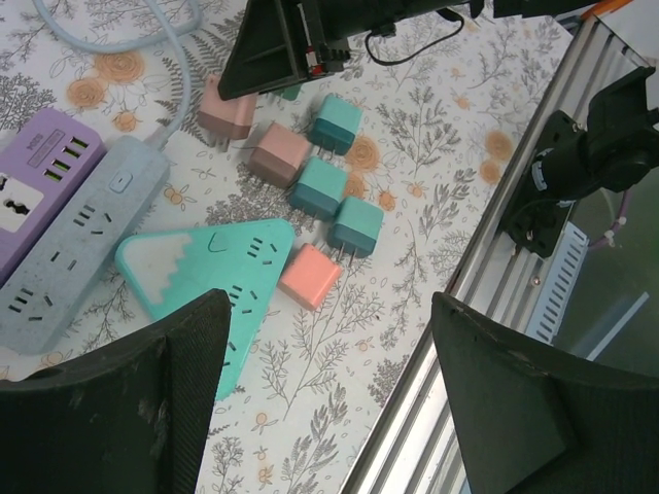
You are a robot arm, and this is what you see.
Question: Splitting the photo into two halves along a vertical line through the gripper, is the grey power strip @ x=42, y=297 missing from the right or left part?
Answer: right

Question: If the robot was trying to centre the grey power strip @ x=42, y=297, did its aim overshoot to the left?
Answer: no

